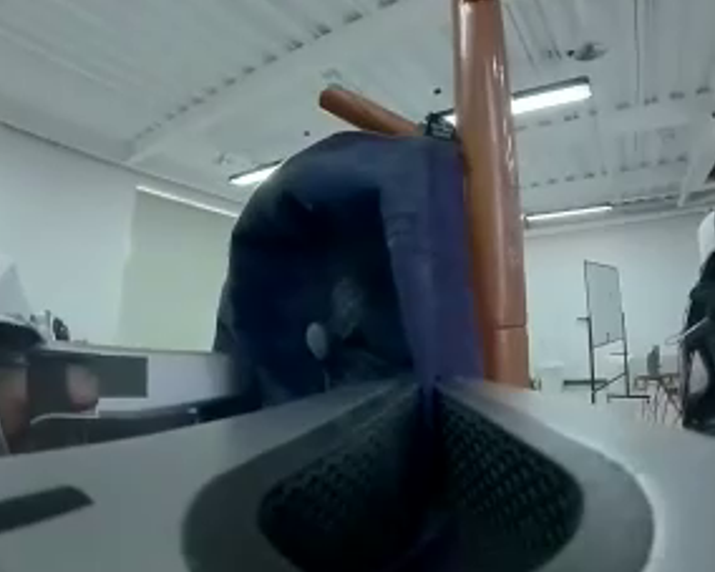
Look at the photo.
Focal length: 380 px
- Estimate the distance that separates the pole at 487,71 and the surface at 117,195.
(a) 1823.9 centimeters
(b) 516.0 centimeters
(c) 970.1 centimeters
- b
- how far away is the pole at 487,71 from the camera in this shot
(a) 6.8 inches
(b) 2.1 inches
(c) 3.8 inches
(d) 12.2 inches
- a
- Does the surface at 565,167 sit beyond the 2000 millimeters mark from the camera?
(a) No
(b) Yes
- b
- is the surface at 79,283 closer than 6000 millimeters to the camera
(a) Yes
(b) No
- a
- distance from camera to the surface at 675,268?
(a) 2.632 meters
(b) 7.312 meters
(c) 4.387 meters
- c
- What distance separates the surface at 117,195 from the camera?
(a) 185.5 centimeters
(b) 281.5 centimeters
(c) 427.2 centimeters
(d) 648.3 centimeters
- c
